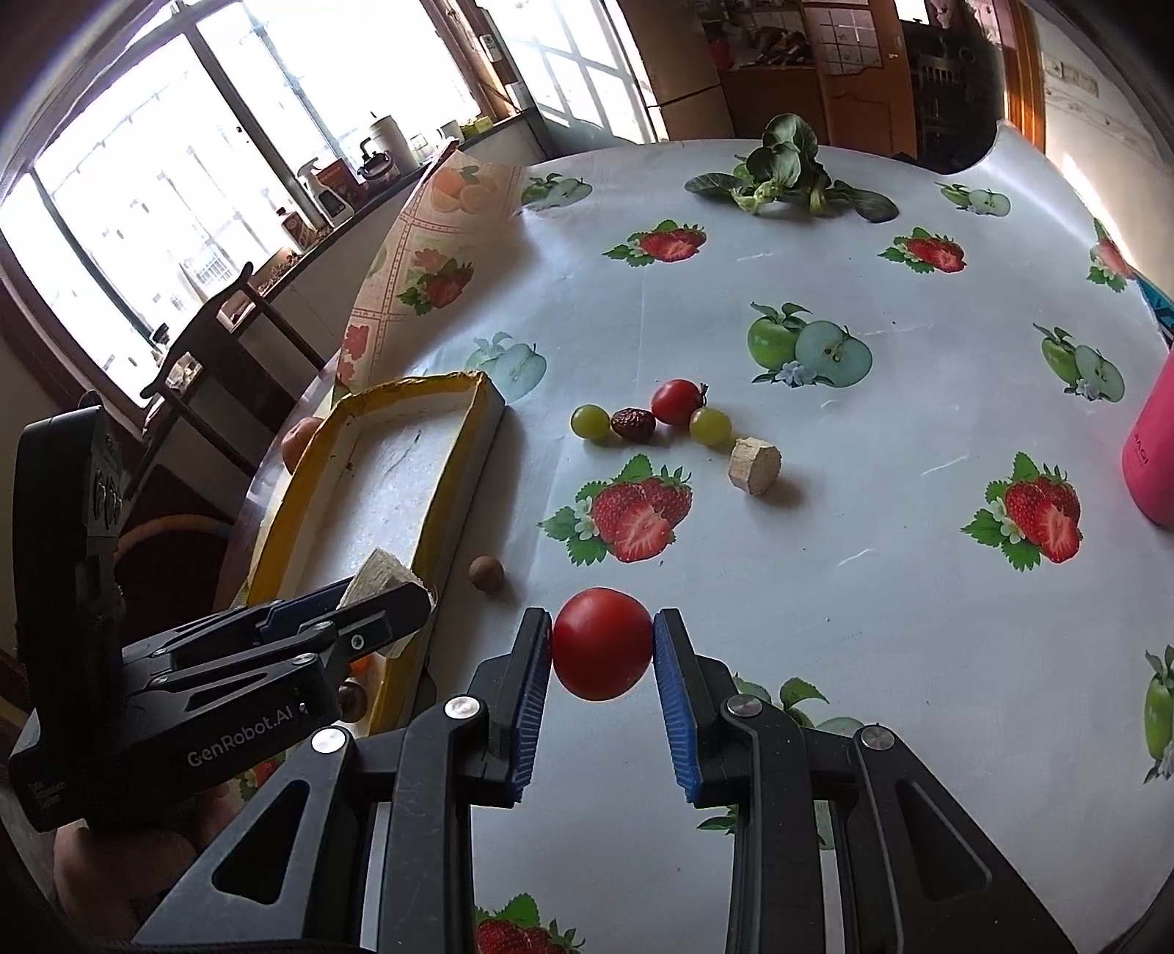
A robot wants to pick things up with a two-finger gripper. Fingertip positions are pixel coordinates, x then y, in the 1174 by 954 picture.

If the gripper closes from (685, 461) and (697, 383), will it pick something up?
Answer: Yes

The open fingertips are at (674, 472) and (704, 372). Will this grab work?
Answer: Yes

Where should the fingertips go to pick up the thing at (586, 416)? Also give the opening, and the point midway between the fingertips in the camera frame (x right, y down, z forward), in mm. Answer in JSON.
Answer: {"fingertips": [[664, 454], [686, 371]], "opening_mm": 67, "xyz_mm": [50, -62, 288]}

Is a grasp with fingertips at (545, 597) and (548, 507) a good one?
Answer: No

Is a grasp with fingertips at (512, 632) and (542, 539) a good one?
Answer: No

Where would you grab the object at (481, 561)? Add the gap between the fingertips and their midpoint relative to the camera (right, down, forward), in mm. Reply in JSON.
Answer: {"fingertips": [[476, 608], [517, 556]], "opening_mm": 42, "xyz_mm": [-62, 48, 270]}

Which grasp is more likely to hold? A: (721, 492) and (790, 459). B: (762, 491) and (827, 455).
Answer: A

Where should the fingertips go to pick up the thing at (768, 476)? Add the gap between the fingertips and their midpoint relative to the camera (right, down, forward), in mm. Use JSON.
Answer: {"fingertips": [[726, 461], [786, 488]], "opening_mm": 41, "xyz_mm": [88, -17, 245]}

